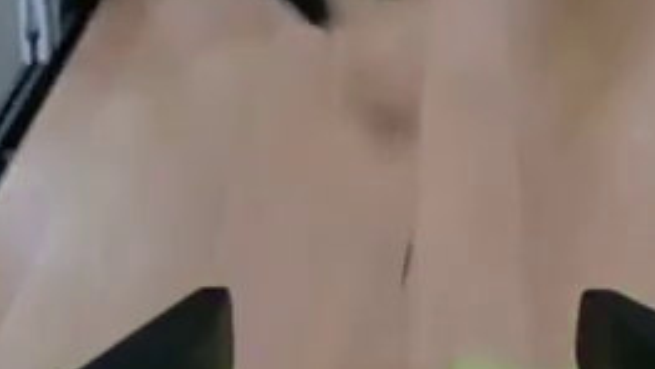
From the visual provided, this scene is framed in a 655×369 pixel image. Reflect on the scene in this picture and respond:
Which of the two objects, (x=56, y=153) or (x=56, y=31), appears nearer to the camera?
(x=56, y=153)

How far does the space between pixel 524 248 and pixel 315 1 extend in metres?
0.145

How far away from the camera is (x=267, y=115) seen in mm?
436

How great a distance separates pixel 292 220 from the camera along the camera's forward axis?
0.375 m

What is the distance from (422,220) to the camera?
0.357 meters

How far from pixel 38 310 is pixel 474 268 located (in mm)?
199

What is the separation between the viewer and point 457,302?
32.1 centimetres

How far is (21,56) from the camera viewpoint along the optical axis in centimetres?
53.8

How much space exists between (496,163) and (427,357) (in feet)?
0.351

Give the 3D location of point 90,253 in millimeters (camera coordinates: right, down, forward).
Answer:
(-114, 33, 393)

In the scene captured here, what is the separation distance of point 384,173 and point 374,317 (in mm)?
83

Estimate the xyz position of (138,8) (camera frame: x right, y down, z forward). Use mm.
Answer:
(-128, -119, 553)

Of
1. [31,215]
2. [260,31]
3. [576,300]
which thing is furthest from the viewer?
[260,31]

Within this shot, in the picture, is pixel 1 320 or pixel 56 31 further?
pixel 56 31

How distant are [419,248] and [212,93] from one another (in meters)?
0.174

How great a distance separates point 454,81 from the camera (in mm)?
420

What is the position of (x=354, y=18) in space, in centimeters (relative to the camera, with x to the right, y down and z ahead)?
(1.7, -9.9, 48.2)

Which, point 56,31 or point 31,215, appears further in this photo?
point 56,31

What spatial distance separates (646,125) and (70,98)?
1.078ft

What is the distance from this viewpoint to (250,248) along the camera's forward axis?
1.214 feet

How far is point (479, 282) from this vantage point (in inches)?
12.84

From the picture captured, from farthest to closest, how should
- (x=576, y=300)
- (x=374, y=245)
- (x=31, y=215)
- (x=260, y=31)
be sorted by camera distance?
1. (x=260, y=31)
2. (x=31, y=215)
3. (x=374, y=245)
4. (x=576, y=300)

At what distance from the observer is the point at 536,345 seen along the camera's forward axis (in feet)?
0.982
